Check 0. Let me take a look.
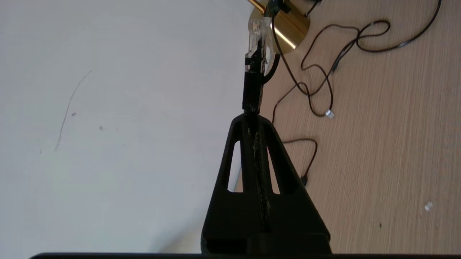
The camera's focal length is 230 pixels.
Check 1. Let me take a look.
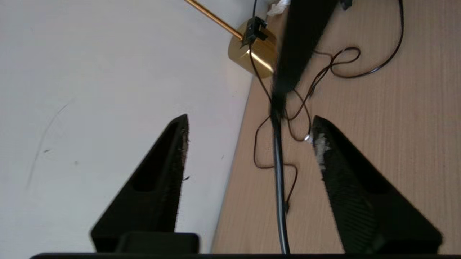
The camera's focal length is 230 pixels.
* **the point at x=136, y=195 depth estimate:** 77mm
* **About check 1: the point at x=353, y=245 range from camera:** 84mm
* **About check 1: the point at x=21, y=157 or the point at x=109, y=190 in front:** The point at x=21, y=157
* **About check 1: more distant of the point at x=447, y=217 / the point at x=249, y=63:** The point at x=249, y=63
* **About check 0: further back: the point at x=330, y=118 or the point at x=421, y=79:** The point at x=330, y=118
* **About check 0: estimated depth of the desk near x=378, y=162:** 364mm
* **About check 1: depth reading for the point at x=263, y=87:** 619mm
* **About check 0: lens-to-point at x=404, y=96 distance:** 368mm
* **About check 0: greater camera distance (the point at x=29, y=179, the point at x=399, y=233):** The point at x=29, y=179
